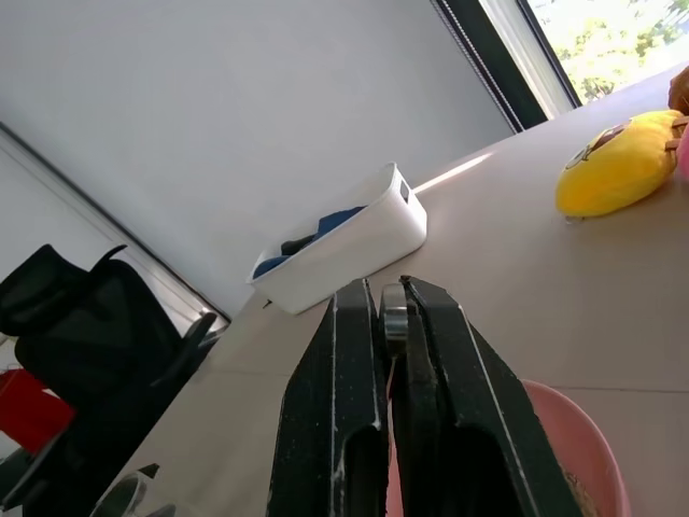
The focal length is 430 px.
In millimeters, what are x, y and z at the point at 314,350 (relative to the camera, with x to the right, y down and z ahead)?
(-4, 16, 71)

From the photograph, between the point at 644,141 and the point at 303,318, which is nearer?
the point at 644,141

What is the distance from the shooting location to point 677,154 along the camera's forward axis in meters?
0.291

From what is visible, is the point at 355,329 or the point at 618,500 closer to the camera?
the point at 355,329

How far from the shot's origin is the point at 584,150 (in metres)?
0.354

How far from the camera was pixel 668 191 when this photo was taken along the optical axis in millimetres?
318

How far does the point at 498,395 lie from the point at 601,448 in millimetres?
171

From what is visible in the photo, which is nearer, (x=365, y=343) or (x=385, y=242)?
(x=365, y=343)

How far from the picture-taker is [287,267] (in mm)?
569

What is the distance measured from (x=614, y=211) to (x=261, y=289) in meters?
0.436

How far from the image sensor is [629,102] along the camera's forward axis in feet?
1.495

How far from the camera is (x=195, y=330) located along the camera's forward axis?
1.046 metres

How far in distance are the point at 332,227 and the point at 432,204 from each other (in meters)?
0.151

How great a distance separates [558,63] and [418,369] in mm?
1016

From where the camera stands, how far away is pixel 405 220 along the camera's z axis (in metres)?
0.518

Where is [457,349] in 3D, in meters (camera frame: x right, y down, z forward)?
(0.019, 0.015, 0.067)

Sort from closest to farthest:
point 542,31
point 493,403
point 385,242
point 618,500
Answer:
point 493,403 < point 618,500 < point 385,242 < point 542,31

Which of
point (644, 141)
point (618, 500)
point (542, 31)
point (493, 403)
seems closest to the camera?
point (493, 403)

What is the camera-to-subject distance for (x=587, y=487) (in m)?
0.181

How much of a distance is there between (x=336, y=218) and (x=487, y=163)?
225 millimetres

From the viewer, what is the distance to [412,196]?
0.561 metres

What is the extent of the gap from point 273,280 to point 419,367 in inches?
21.02

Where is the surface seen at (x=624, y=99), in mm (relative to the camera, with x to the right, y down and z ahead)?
(318, -176, 466)
